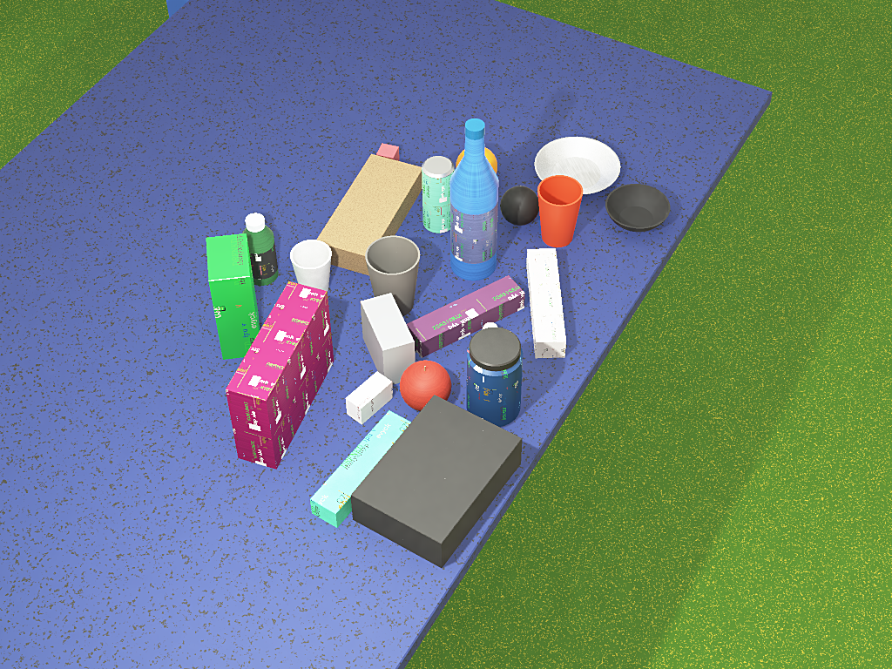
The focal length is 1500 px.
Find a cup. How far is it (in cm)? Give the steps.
Pixel: (558, 209)
Edge pixels: (560, 175), (560, 246)
Size in the image = 246 - 175 = 71 px
Real size ≈ 11.8 cm
Depth = focal length * real size / size in the image = 1500 * 11.8 / 71 = 249.3 cm
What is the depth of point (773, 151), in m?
3.90
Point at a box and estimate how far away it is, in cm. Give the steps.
Pixel: (436, 480)
Edge pixels: (390, 539), (481, 418)
Size in the image = sqrt((481 - 390)^2 + (539 - 418)^2) = 151 px
Real size ≈ 22.5 cm
Depth = focal length * real size / size in the image = 1500 * 22.5 / 151 = 223.5 cm
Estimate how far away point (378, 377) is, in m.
2.28
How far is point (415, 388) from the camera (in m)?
2.23
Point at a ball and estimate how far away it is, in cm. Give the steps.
Pixel: (519, 206)
Edge pixels: (519, 185), (519, 225)
Size in the image = 225 - 185 = 40 px
Real size ≈ 6.5 cm
Depth = focal length * real size / size in the image = 1500 * 6.5 / 40 = 243.8 cm
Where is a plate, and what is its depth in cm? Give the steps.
Pixel: (579, 162)
Edge pixels: (540, 150), (618, 176)
Size in the image = sqrt((618 - 540)^2 + (176 - 150)^2) = 82 px
Real size ≈ 14.6 cm
Depth = focal length * real size / size in the image = 1500 * 14.6 / 82 = 267.1 cm
